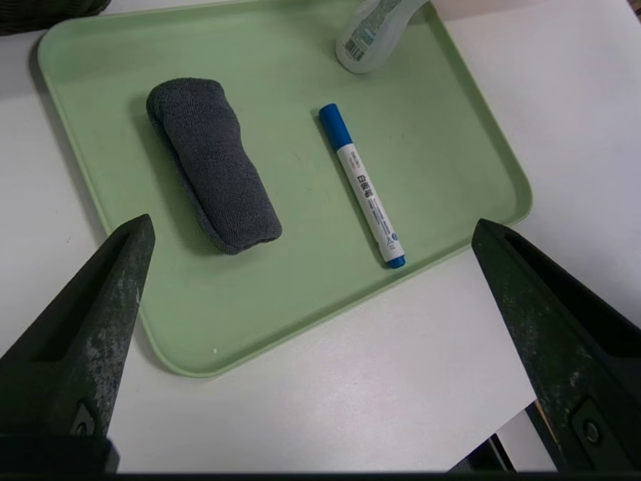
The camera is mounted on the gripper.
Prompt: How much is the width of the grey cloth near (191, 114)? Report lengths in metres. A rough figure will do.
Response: roughly 0.05 m

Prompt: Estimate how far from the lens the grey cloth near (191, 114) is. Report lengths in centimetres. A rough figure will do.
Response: roughly 28 cm

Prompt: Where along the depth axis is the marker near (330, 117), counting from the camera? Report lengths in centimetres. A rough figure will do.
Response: roughly 36 cm

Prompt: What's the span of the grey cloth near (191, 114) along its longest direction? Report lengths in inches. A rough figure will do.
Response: roughly 5 in

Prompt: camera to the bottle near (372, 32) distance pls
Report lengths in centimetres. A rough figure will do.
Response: roughly 35 cm

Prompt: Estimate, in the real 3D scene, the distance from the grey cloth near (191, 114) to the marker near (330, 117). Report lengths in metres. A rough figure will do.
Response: roughly 0.13 m

